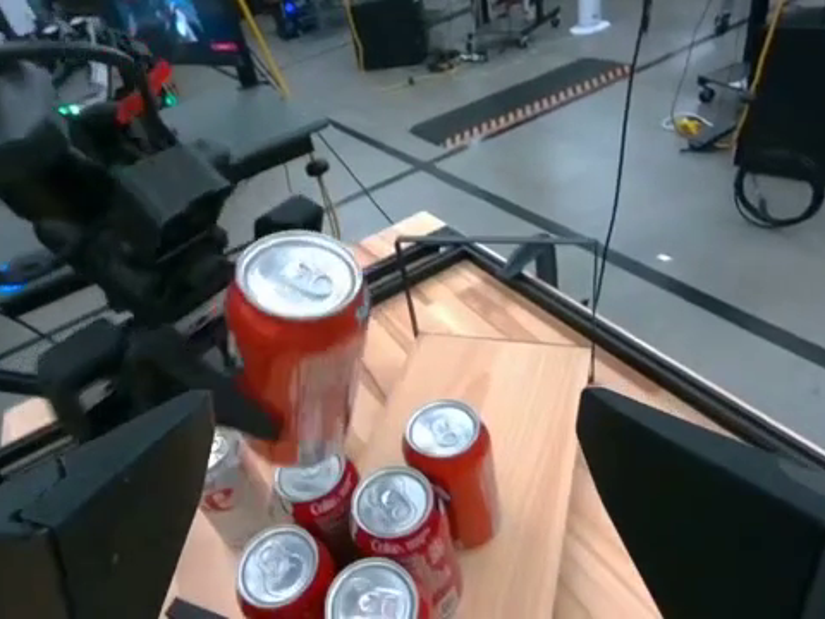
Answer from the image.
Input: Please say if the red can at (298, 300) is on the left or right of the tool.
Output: Left
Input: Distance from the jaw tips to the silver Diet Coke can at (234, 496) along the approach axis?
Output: Approximately 323 millimetres
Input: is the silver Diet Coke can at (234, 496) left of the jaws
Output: Yes
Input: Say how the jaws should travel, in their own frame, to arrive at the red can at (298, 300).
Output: 33 millimetres left, 22 millimetres down, 127 millimetres forward
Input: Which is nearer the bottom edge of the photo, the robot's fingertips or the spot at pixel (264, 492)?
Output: The spot at pixel (264, 492)
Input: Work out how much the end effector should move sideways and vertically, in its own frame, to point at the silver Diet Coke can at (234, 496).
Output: 117 millimetres left, 280 millimetres down
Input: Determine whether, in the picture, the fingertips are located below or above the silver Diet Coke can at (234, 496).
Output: Above
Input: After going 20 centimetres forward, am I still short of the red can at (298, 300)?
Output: No
